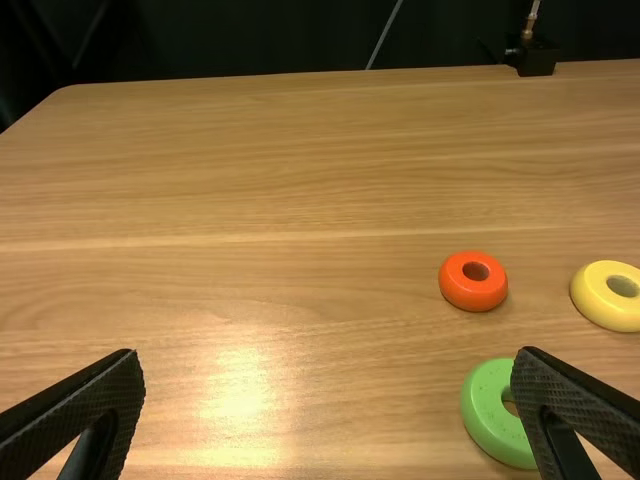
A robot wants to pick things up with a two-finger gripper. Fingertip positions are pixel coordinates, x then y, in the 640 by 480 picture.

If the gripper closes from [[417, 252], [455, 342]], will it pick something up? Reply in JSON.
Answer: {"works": false, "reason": "slips"}

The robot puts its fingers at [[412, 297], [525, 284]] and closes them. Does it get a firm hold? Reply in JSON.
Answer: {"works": true}

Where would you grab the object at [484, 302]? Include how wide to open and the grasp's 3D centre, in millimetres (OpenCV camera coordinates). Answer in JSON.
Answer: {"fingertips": [[422, 273], [521, 305]], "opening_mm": 65, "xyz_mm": [98, 34, 260]}

